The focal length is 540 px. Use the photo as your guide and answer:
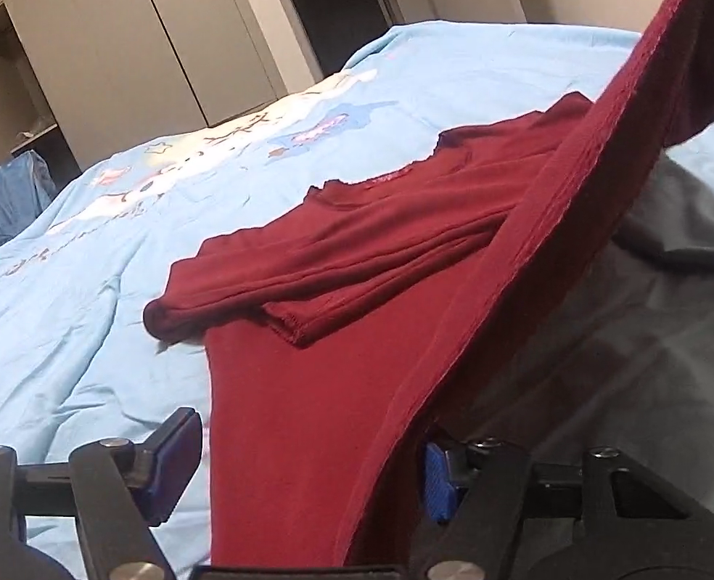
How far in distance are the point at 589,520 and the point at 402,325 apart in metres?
0.261

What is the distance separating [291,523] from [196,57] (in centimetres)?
303.6

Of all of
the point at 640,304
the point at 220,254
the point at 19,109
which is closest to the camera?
the point at 640,304

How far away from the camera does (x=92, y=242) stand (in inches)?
37.28

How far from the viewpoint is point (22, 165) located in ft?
8.001

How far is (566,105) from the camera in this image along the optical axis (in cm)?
54.2

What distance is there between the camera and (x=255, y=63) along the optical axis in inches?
111.79

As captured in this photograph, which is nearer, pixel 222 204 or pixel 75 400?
pixel 75 400

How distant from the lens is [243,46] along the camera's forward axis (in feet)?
9.146

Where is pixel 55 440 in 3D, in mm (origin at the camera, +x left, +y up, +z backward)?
(226, -116, -355)

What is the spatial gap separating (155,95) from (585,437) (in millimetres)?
3105

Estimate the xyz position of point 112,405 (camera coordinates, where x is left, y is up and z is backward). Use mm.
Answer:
(187, -90, -383)

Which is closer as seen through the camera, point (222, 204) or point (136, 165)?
point (222, 204)

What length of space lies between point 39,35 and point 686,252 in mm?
3382

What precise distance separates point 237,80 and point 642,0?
84.68 inches

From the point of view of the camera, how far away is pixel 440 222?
0.425m

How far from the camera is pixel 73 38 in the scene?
8.502 feet

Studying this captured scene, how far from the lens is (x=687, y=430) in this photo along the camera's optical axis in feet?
0.627

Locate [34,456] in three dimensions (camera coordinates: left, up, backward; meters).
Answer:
(0.231, -0.122, -0.331)

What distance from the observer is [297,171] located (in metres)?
0.794

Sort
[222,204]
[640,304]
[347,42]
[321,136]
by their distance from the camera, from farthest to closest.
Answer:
[347,42] > [321,136] > [222,204] > [640,304]

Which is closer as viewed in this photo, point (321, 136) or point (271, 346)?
point (271, 346)

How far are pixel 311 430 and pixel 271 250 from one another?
25.8cm
